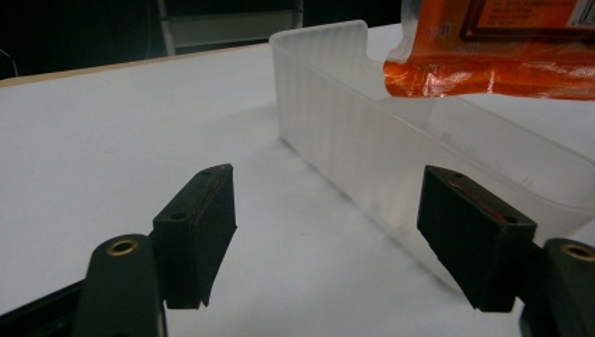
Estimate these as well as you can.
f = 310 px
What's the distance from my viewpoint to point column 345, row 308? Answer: Approximately 17.8cm.
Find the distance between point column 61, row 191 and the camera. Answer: Approximately 23.2cm.
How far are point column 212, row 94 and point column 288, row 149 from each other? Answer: Approximately 13.7cm.
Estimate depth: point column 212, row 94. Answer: Approximately 36.1cm.
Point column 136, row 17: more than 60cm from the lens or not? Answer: Yes.
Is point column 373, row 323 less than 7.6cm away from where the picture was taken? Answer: No.
